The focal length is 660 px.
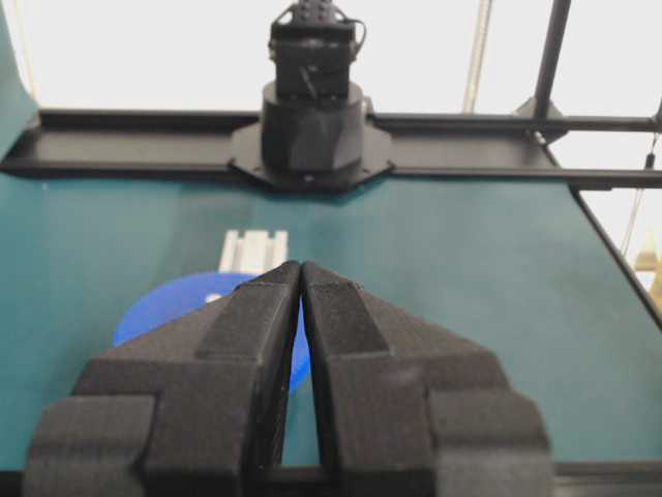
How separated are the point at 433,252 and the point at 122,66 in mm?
941

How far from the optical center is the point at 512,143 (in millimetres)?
925

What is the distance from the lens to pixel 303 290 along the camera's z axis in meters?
0.15

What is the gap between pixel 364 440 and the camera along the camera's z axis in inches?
3.36

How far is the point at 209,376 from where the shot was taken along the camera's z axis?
92mm

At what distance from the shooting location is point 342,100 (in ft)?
2.53

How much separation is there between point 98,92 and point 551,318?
3.651ft

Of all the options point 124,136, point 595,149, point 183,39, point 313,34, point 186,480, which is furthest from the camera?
point 183,39

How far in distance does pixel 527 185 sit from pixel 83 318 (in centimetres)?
54.3

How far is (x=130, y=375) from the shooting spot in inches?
3.56

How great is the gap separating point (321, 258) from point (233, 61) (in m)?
0.83

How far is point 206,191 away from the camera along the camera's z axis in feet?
2.57

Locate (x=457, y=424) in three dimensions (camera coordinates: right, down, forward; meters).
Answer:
(0.017, 0.022, 0.080)

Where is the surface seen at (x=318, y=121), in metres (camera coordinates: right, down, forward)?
(-0.001, -0.140, 0.755)

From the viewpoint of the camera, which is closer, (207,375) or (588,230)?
(207,375)

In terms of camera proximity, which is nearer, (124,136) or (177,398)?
(177,398)

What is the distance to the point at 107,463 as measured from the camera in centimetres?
7.6

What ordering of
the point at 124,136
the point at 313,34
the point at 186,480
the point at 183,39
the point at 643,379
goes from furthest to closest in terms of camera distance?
the point at 183,39 → the point at 124,136 → the point at 313,34 → the point at 643,379 → the point at 186,480

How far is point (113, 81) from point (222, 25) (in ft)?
0.86

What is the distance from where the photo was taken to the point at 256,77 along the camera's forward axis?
1.40 meters

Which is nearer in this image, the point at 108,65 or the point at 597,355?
the point at 597,355

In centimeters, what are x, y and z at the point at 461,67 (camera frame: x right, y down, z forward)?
(30.8, -37.9, 141.5)

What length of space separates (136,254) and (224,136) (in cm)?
29.8
